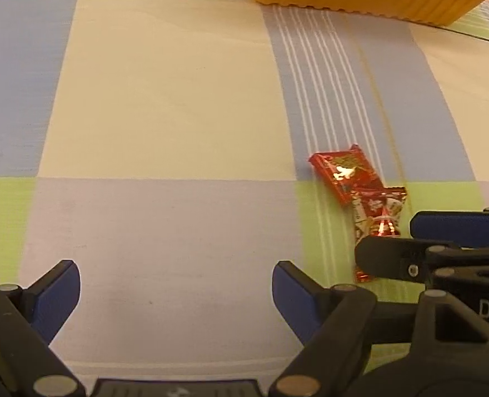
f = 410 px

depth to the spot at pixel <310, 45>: 303 millimeters
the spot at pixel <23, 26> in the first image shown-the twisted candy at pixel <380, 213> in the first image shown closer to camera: The twisted candy at pixel <380, 213> in the first image shown
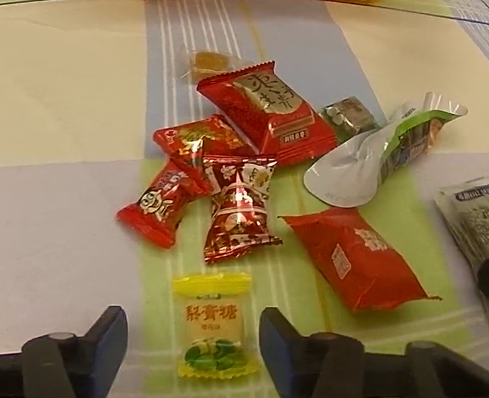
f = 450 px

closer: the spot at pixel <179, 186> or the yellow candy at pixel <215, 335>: The yellow candy at pixel <215, 335>
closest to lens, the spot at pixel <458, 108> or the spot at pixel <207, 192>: The spot at pixel <207, 192>
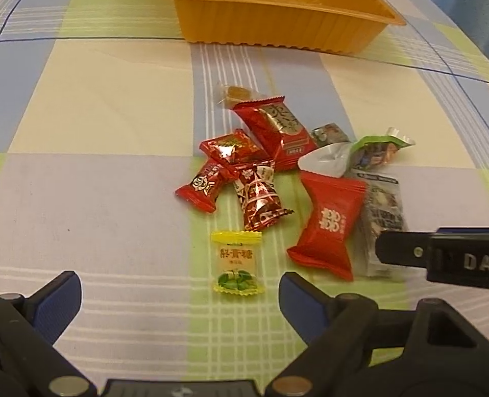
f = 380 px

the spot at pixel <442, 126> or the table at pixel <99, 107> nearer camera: The table at pixel <99, 107>
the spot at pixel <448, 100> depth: 422 millimeters
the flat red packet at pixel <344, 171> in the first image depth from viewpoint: 232 millimeters
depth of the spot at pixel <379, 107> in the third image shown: 377 millimeters
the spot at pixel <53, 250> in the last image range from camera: 217 millimeters
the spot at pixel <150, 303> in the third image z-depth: 212 millimeters
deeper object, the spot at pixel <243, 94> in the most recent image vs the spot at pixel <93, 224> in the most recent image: The spot at pixel <243, 94> in the most recent image
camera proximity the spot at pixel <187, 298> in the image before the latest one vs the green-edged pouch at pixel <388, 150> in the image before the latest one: The spot at pixel <187, 298> in the image before the latest one
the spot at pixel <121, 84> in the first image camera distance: 248 millimeters
